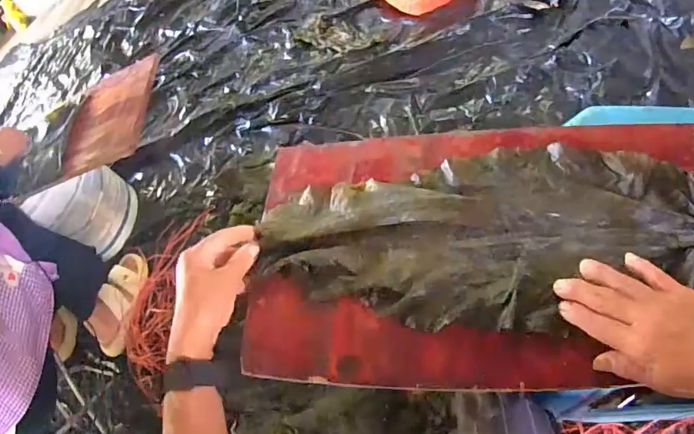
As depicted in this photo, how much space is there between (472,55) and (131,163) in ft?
3.295

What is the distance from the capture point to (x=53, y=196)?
0.968 metres

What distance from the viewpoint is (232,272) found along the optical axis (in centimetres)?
45.5

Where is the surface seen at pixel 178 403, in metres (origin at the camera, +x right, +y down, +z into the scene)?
(-0.144, 0.151, 0.353)

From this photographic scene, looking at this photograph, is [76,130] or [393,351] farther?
[76,130]

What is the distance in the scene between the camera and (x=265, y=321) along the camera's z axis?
0.448 m

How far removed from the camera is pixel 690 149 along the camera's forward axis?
367 millimetres

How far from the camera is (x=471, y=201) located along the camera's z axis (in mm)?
425

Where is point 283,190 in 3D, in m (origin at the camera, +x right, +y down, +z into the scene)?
(-0.069, -0.028, 0.510)

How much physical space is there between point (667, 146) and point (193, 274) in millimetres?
470

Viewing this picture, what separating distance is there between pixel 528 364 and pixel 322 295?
194 millimetres

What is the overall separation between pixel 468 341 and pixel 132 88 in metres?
0.825

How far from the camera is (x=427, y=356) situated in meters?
0.382

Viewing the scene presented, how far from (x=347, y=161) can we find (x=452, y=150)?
0.109 meters

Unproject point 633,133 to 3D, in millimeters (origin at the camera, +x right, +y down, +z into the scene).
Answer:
(279, -84, 399)

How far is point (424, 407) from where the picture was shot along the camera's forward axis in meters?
0.772

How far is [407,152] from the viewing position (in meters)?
0.468

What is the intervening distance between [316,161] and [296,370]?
219 mm

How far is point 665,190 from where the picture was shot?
1.175ft
